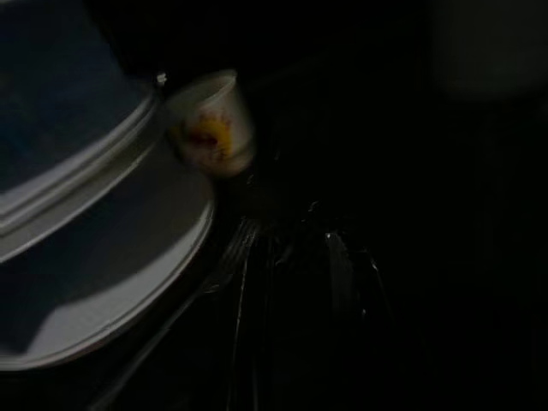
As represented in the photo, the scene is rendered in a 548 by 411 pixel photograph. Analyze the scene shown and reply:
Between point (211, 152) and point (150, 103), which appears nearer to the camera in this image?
point (150, 103)

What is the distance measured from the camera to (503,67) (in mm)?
282

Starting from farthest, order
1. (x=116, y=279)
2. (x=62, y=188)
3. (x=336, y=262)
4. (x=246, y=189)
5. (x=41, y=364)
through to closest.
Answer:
(x=246, y=189) > (x=116, y=279) > (x=41, y=364) > (x=62, y=188) > (x=336, y=262)

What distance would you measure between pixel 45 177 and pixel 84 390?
136mm

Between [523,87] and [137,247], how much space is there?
0.350 metres

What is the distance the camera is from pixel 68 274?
0.298 m

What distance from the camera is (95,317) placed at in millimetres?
243

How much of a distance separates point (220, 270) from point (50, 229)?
4.51 inches

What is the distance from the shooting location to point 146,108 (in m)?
0.238

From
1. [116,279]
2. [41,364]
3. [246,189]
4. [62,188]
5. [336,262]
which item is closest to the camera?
[336,262]

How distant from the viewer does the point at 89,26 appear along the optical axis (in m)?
0.286

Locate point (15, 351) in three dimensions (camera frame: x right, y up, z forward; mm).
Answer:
(-178, -103, 241)

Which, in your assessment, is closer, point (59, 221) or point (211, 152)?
point (59, 221)

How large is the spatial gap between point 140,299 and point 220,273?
57 millimetres

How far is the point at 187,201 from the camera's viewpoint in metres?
0.314

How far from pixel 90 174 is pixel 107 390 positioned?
133 mm

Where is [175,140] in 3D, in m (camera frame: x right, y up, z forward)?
(-0.096, 0.060, 0.338)

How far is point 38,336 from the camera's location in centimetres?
24.8

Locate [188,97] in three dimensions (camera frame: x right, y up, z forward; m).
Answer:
(-0.087, 0.108, 0.355)

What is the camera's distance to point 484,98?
0.998ft

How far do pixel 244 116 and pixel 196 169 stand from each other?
0.072m

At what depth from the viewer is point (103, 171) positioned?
20.2 centimetres

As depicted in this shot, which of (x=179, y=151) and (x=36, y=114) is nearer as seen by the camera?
(x=36, y=114)
